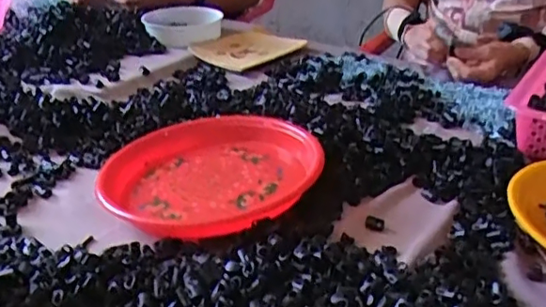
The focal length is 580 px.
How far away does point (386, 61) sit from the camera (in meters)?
1.096

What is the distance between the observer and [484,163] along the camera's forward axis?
70.3 cm

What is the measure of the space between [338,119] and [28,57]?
1.904 feet

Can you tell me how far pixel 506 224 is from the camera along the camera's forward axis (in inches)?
23.35

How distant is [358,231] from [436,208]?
0.346 feet

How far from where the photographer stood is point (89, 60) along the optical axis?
1.025 meters

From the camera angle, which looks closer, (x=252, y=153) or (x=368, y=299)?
(x=368, y=299)

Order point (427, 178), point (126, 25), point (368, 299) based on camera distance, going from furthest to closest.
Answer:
point (126, 25), point (427, 178), point (368, 299)

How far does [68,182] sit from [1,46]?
45.7 centimetres

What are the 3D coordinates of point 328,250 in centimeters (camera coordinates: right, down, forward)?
(5.2, 9.1, 54.8)

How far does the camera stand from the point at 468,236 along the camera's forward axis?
0.594 m

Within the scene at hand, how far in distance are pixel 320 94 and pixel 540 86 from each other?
0.343 meters

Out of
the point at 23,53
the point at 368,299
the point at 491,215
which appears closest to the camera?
the point at 368,299

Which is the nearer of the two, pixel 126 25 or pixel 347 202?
pixel 347 202

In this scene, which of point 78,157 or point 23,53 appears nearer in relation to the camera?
point 78,157

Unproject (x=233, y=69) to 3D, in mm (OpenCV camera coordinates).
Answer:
(-72, -153, 1064)

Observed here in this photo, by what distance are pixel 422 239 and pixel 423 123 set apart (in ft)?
1.006

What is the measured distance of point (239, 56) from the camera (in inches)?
44.36

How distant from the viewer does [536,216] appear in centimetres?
60.9

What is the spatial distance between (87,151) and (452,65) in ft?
2.031

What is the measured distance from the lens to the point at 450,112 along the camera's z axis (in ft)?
2.837

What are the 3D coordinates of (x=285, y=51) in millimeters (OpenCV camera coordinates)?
(24, -200, 1136)

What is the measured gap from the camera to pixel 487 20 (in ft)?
3.560
